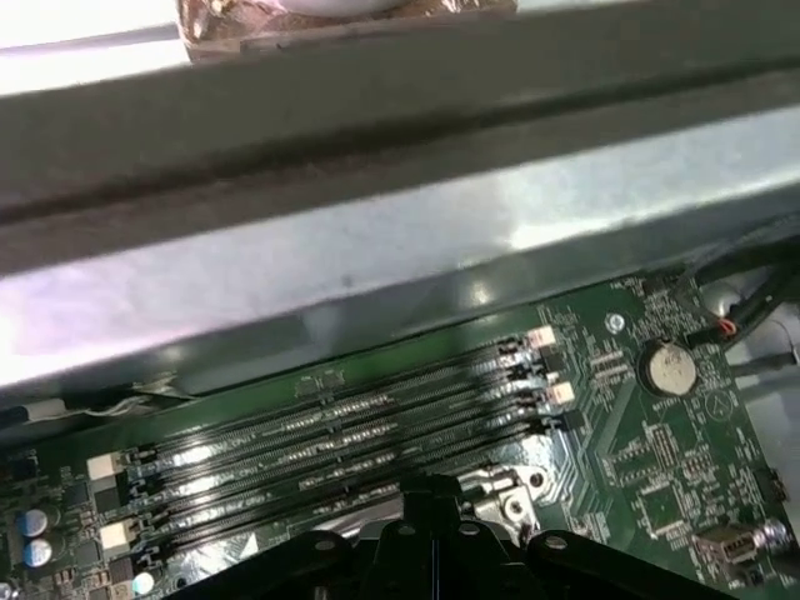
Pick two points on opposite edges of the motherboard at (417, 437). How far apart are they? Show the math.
Actual span ≈ 26.4 cm
Edge pixels: (59, 437), (755, 437)
Span in the image = 755 − 59 = 696 px
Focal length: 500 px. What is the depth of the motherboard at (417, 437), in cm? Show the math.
Distance = focal length × actual span / span in the image = 500 × 26.4 / 696 = 19.0 cm
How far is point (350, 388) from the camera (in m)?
0.181
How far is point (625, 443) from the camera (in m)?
0.193
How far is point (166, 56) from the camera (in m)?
0.224
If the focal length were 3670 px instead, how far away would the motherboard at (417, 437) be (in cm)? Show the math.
Distance = focal length × actual span / span in the image = 3670 × 26.4 / 696 = 139.2 cm
